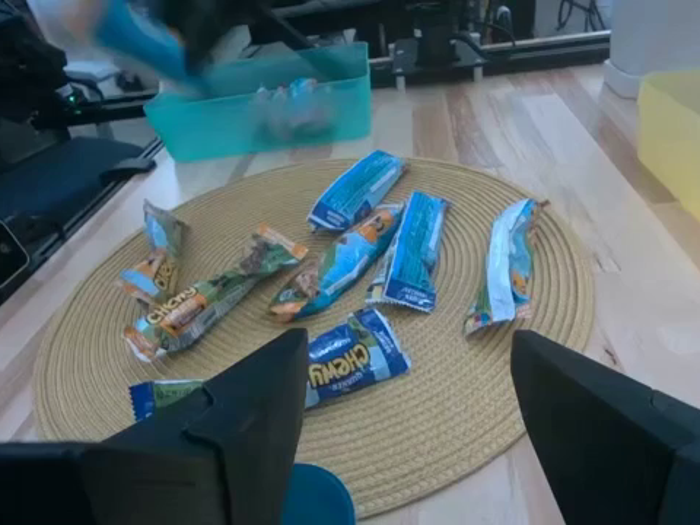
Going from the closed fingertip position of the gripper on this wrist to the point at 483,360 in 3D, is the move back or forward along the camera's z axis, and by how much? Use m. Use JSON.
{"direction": "forward", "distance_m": 0.135}

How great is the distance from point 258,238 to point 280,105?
23.9 cm

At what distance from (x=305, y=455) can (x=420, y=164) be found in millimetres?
306

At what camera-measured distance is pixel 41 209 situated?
531 mm

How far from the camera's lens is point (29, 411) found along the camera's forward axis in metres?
0.28

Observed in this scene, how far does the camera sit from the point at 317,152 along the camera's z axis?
0.53 meters

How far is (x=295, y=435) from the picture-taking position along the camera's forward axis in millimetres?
93

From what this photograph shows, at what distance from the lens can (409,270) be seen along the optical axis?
286mm

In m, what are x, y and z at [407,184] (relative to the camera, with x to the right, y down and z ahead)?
(0.051, -0.069, 0.420)

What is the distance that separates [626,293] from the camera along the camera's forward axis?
0.892 ft

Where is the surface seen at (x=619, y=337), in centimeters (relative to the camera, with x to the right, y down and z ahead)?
(14.2, 4.0, 24.5)

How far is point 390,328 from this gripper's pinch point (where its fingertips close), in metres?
0.14

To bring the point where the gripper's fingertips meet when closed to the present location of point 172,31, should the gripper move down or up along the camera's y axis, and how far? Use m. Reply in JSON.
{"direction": "up", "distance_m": 0.166}

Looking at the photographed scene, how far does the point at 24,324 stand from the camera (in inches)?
14.07

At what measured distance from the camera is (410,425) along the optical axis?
22.0cm

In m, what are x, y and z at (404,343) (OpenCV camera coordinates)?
(0.031, 0.045, 0.263)

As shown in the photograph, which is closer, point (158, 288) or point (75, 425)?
point (75, 425)

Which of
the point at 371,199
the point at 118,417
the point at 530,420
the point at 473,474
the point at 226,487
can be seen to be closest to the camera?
the point at 226,487

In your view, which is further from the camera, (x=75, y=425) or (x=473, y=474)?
(x=75, y=425)

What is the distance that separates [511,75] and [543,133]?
0.21 metres

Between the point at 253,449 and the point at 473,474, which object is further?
the point at 473,474

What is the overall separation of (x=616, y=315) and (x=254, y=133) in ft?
1.39

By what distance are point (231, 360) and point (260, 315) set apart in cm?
3.7

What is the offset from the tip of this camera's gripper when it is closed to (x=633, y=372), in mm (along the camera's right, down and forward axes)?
(125, 35, 117)

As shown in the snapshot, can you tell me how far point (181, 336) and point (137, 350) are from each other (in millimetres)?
25

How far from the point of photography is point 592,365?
0.277ft

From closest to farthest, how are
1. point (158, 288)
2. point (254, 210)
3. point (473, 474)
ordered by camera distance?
1. point (473, 474)
2. point (158, 288)
3. point (254, 210)
